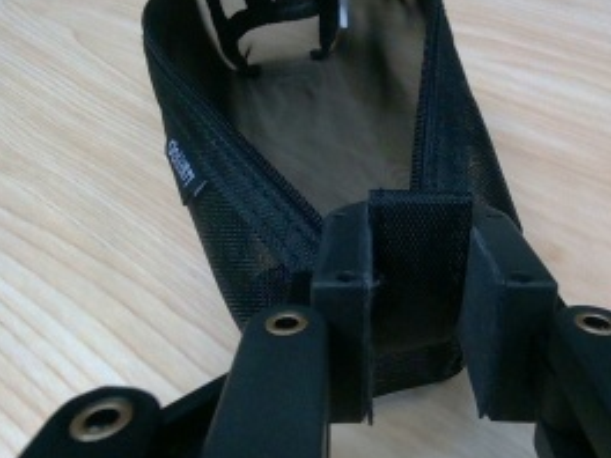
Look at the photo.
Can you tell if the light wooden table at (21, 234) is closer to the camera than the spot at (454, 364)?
Nope.
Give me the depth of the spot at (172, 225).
About 21.0 cm.
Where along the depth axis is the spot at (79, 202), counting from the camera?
About 22.5 cm.
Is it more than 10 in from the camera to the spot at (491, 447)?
Nope.
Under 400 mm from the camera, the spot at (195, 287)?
Yep.
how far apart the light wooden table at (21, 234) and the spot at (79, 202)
About 2.5 cm.
